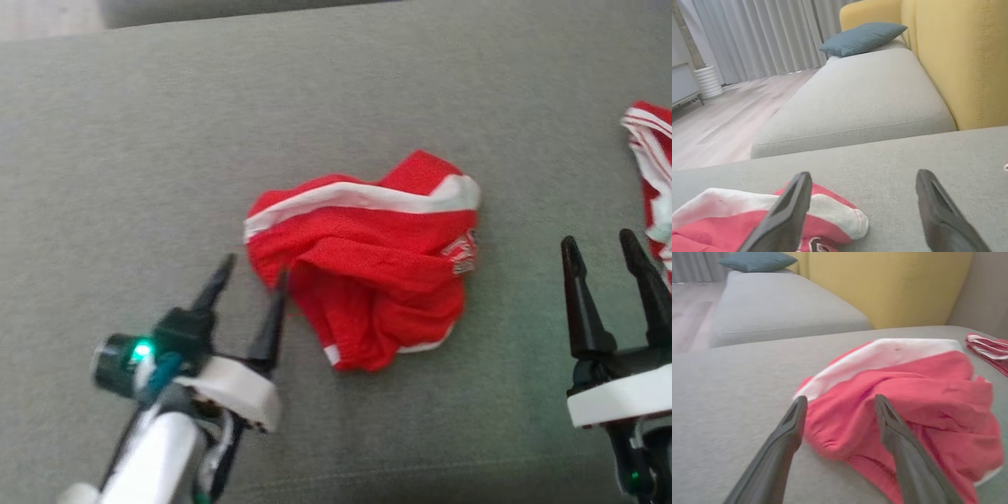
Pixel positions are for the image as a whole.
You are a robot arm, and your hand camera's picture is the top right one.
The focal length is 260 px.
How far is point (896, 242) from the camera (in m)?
0.253
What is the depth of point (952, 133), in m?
0.450
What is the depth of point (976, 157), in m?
0.355
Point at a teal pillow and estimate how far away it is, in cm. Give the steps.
Location: (862, 38)
Edges: (824, 53), (901, 24)
Size in the image = sqrt((901 - 824)^2 + (53 - 24)^2) = 82 px
Actual size ≈ 55.4 cm
Depth = focal length * actual size / size in the image = 260 * 55.4 / 82 = 175.7 cm
